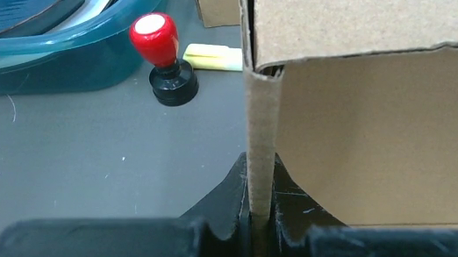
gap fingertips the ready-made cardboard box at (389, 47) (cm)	9
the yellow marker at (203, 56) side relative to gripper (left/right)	left
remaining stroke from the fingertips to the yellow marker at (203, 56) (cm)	17
